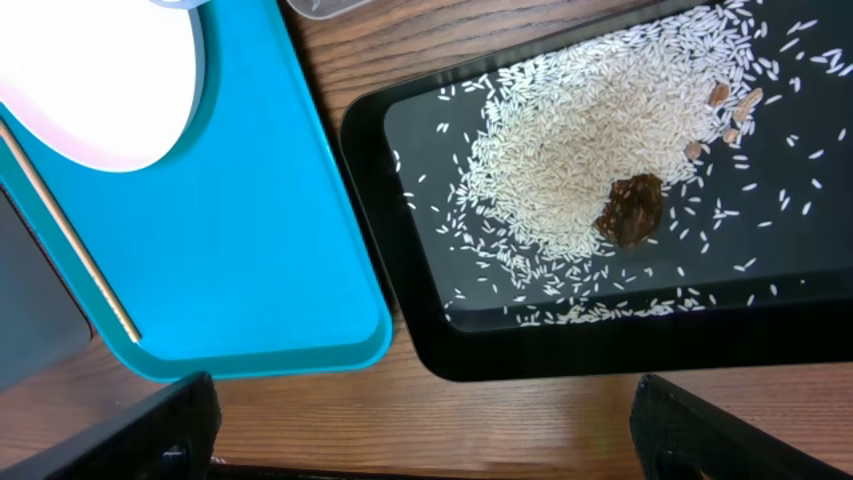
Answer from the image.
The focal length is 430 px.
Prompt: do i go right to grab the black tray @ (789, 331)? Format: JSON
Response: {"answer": true}

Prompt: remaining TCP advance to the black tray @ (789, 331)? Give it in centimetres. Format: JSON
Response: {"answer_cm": 12.3}

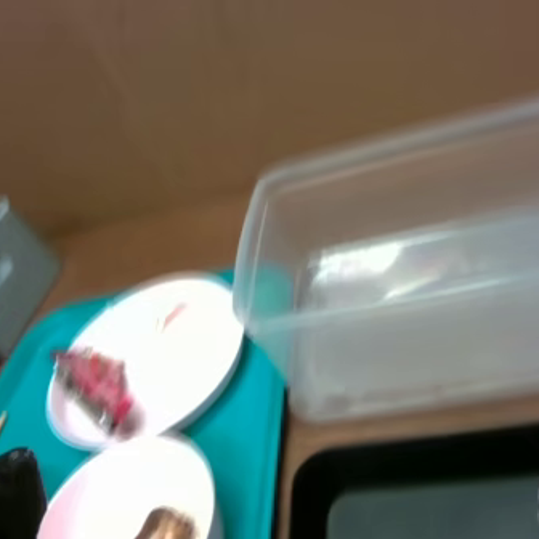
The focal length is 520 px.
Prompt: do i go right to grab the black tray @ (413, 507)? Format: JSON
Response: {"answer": true}

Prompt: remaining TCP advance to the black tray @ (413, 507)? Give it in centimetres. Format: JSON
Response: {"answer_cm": 15.2}

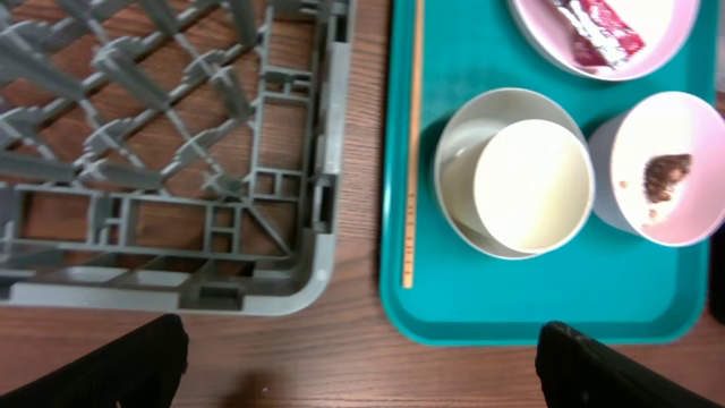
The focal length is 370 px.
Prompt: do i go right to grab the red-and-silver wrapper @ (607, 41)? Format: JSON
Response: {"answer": true}

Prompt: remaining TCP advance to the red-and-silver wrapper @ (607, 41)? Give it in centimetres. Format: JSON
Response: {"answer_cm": 23.8}

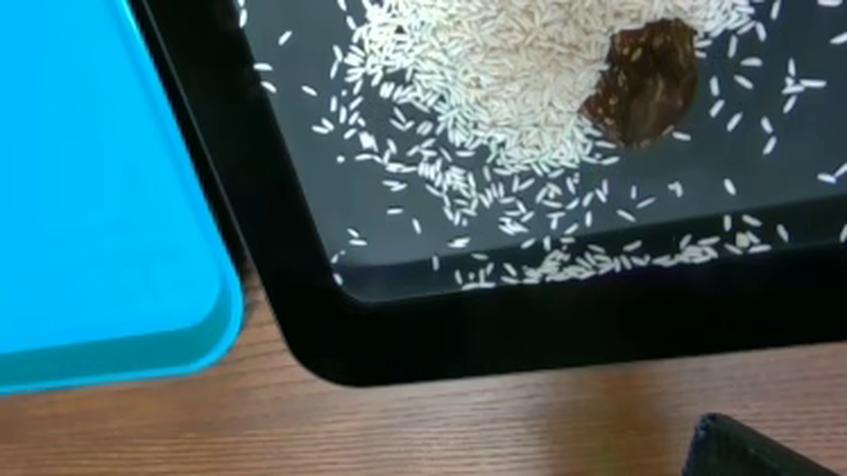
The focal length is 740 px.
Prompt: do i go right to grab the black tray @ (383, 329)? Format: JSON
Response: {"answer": true}

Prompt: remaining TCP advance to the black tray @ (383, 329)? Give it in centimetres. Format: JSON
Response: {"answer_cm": 17.8}

